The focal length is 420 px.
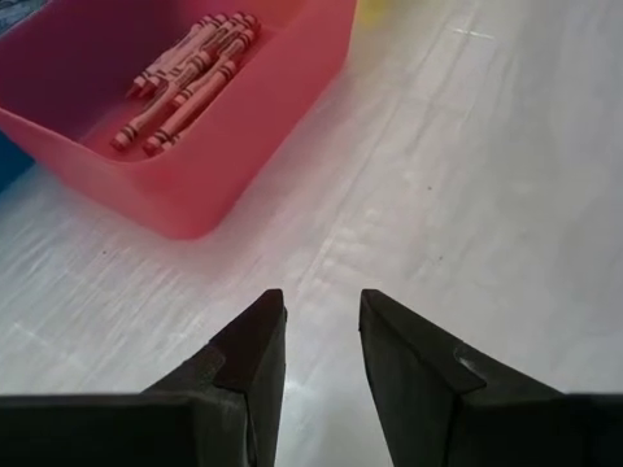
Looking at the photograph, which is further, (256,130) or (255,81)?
(256,130)

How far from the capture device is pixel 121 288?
190mm

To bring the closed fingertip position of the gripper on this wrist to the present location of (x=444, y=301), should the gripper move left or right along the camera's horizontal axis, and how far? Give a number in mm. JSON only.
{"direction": "right", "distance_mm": 53}

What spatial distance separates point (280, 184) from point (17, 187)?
0.496ft

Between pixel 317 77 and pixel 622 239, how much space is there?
0.553 feet

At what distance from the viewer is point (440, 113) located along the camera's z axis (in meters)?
0.245

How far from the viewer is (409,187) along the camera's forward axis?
8.51 inches

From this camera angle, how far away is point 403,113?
24.6 cm

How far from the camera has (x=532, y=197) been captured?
210mm

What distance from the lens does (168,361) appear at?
0.170 m

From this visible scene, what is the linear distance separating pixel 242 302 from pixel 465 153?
140 millimetres

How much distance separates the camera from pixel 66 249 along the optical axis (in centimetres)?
20.3

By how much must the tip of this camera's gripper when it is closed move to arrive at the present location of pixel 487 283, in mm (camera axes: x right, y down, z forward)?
(73, 1, 76)

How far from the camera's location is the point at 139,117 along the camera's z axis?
240mm

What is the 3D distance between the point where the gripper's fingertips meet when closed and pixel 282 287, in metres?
0.080

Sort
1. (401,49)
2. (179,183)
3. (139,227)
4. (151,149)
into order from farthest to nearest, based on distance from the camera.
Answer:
(401,49) > (151,149) > (139,227) > (179,183)

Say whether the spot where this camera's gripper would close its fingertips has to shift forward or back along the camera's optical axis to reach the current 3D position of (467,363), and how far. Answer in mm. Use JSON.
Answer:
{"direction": "back", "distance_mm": 41}

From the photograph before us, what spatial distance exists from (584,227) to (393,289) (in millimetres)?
94

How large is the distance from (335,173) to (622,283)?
13.5 centimetres

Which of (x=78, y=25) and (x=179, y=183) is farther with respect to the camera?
(x=78, y=25)

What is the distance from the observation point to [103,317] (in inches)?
7.16

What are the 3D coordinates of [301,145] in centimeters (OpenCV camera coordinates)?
(-0.6, -4.9, 23.5)

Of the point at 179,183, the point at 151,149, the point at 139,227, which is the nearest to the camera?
the point at 179,183

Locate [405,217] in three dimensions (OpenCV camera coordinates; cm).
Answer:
(4.5, -0.8, 20.6)

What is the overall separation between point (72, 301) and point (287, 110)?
142 mm

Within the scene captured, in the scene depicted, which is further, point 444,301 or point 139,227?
point 139,227

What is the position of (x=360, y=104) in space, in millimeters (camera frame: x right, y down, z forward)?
(28, -76, 252)
